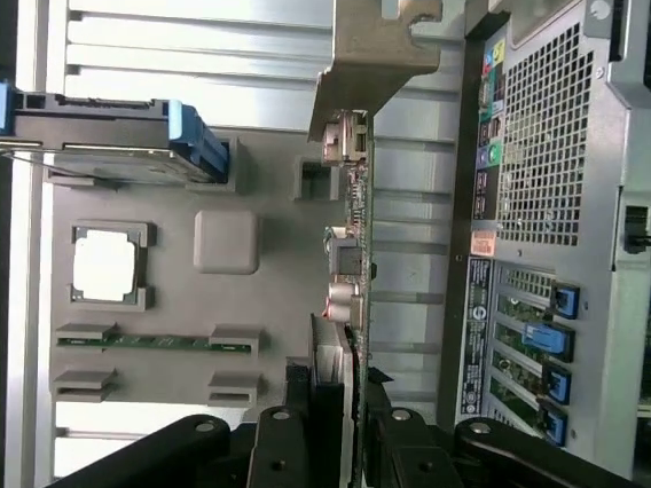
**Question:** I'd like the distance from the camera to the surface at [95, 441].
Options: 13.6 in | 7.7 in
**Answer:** 13.6 in

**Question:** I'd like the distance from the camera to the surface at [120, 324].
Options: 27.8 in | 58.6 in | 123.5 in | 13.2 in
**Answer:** 13.2 in

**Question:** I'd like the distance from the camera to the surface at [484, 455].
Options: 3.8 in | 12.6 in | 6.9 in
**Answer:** 3.8 in

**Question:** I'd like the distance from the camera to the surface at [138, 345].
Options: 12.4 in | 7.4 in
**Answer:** 12.4 in

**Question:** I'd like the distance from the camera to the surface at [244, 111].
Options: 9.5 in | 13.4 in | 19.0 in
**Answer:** 13.4 in

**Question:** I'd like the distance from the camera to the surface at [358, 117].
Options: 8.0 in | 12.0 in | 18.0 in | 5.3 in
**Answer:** 5.3 in

